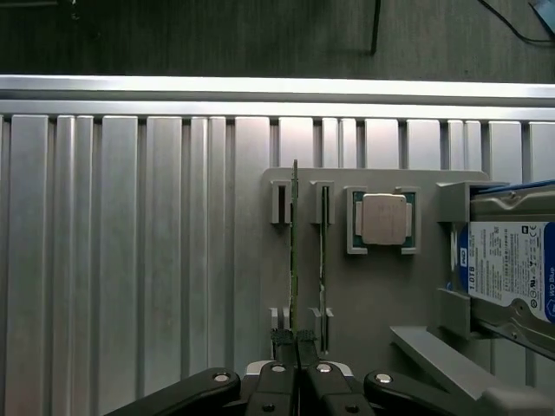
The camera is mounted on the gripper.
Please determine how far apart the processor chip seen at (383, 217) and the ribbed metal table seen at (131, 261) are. 22.4 centimeters.
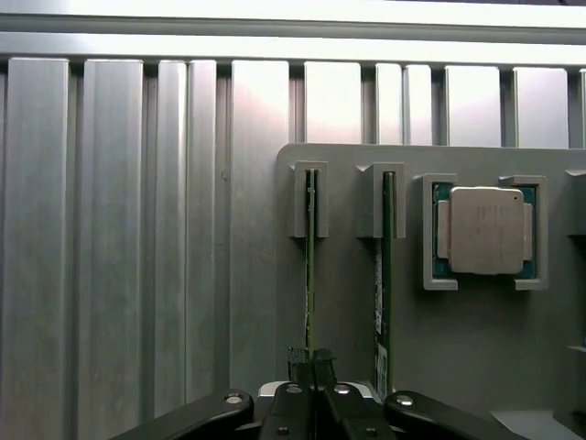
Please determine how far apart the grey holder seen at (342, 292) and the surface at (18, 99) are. 20.1 centimeters.
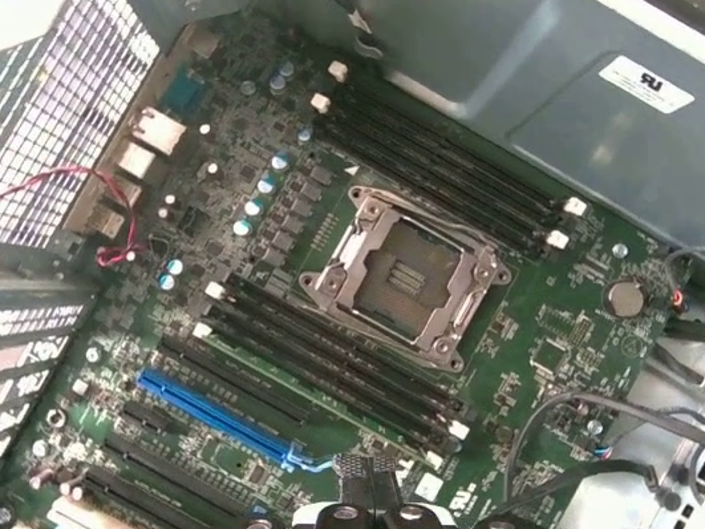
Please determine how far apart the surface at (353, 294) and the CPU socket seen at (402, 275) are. 2.9 centimeters.
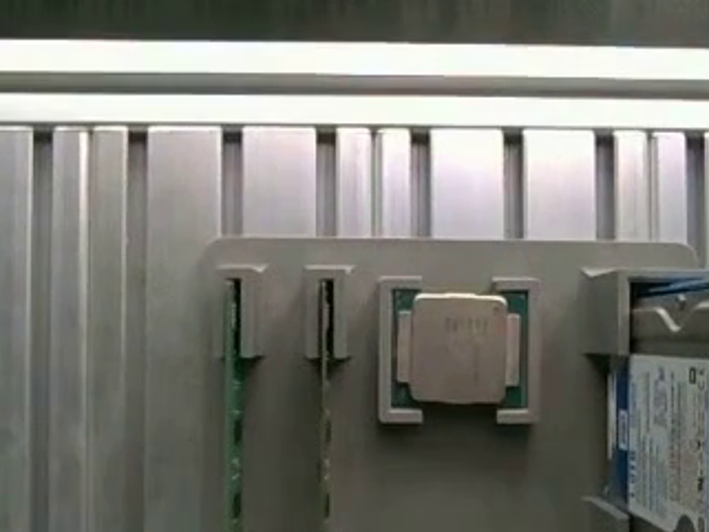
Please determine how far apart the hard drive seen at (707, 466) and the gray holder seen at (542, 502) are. 11.0 centimeters.
